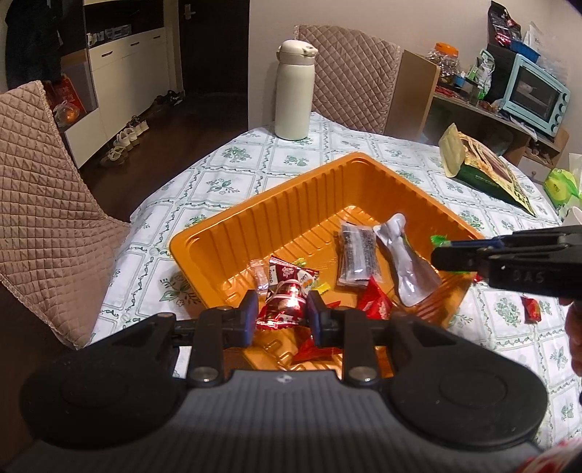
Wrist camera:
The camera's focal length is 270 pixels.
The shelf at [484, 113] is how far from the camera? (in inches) 31.0 inches.
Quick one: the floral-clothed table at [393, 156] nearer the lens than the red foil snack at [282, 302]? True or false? False.
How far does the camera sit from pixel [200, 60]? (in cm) 242.8 centimeters.
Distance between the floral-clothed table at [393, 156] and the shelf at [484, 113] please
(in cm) 73.6 centimeters.
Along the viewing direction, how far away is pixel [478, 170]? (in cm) 41.1 centimeters.
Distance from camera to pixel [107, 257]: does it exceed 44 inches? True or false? False.
